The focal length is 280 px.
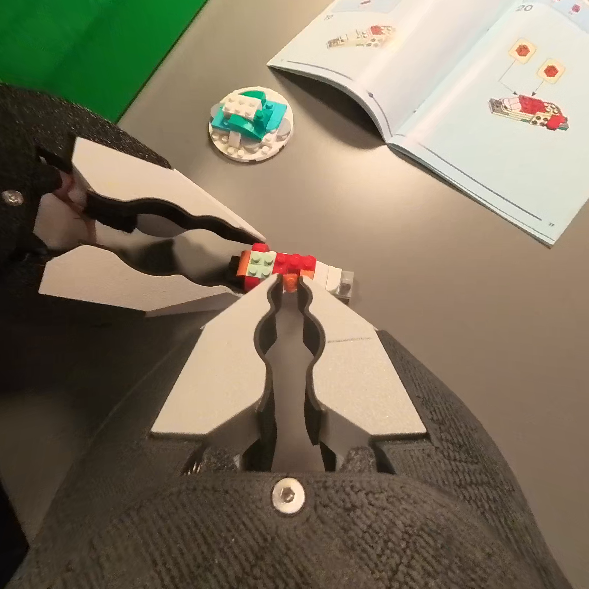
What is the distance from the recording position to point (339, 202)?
19.7cm

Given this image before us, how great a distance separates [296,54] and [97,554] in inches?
11.45

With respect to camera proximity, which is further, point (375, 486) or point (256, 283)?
point (256, 283)

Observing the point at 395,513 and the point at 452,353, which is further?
the point at 452,353

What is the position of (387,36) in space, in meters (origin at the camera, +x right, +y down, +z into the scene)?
(0.064, -0.178, 0.200)

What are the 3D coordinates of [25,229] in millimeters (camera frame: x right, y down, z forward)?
(-105, -25, 109)

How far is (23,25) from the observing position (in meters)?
0.149

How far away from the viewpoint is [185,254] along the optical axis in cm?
19.4

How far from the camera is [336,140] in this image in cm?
21.0

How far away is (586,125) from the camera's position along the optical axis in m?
0.198

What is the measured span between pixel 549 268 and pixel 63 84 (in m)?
0.325

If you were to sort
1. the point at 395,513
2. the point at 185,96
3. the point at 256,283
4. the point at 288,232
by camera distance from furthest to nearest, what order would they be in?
1. the point at 185,96
2. the point at 288,232
3. the point at 256,283
4. the point at 395,513

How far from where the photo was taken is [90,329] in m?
0.184

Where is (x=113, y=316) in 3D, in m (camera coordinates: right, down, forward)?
(-0.082, 0.010, 0.126)

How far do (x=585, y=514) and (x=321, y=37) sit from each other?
0.346 meters

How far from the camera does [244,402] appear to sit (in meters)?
0.070

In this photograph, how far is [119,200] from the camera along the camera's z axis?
0.129 meters

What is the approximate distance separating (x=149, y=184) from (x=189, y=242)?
0.062 m

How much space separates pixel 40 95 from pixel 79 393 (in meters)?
0.159

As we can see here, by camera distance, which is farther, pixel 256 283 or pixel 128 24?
pixel 128 24

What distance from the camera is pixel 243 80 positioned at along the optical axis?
0.752 feet

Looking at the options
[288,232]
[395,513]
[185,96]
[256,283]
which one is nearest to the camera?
[395,513]

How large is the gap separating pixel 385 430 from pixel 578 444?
0.167m
